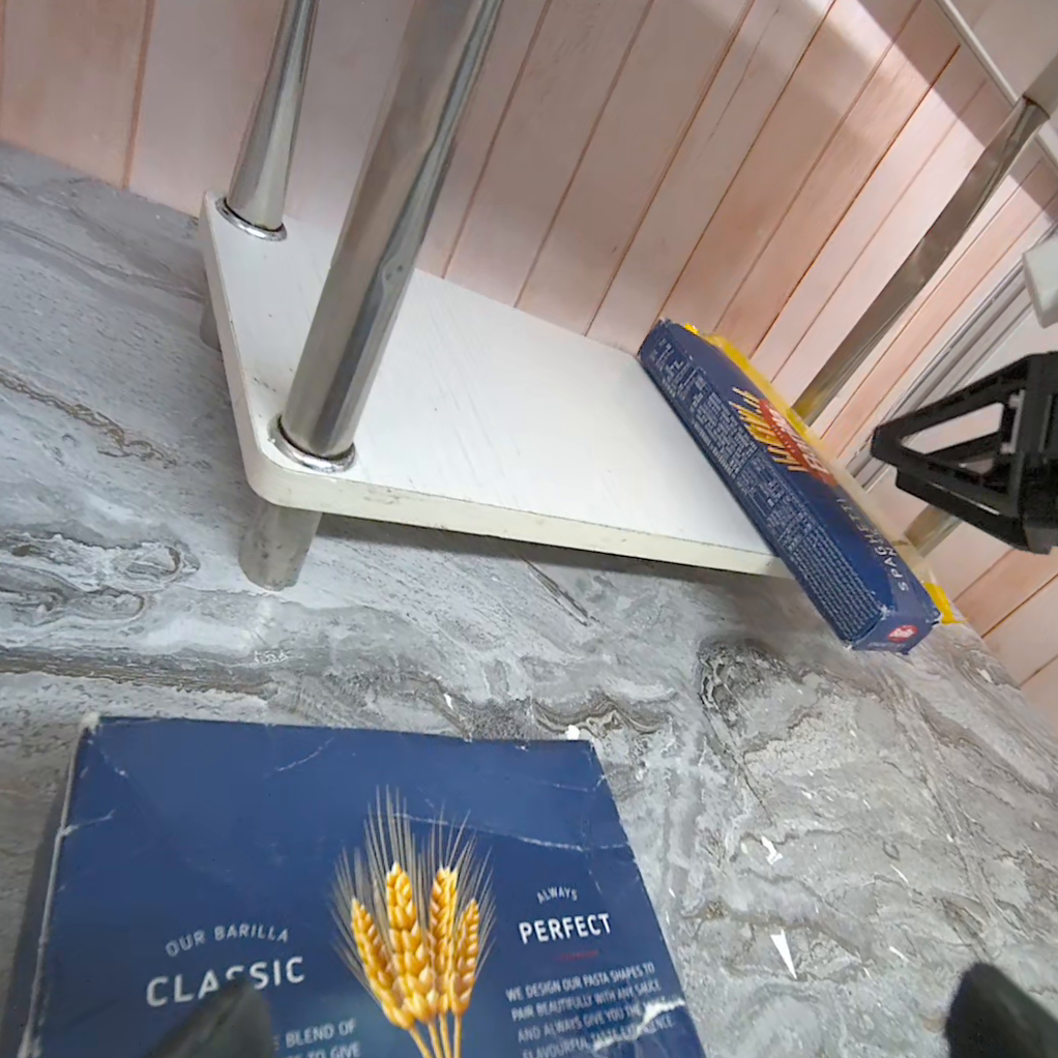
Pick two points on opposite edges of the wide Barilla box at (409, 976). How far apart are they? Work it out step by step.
Physical size ≈ 14.4 cm
Endpoints: (20, 954), (682, 992)
Size in pixels = sqrt((682 - 20)^2 + (992 - 954)^2) = 663 px
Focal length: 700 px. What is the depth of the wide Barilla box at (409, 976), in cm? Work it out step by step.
Distance = focal length * physical size / size in pixels = 700 * 14.4 / 663 = 15.2 cm
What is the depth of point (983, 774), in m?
0.552
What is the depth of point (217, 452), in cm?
32.1
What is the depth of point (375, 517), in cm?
27.2
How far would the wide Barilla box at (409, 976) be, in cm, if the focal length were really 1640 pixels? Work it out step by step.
Distance = focal length * physical size / size in pixels = 1640 * 14.4 / 663 = 35.6 cm
